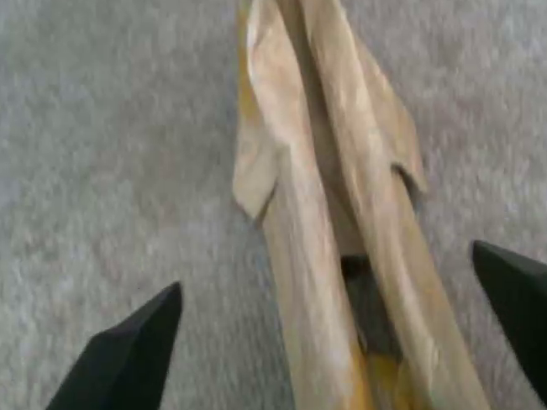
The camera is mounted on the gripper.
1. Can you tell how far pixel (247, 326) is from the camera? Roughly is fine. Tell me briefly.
About 0.16 m.
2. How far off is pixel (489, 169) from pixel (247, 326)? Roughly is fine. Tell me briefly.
Close to 0.11 m.
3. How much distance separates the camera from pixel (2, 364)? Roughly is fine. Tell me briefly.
Looks like 0.17 m.
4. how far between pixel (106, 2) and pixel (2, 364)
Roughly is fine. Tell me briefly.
Roughly 0.15 m.
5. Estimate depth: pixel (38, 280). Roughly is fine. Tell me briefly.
Pixel (38, 280) sits about 0.18 m away.
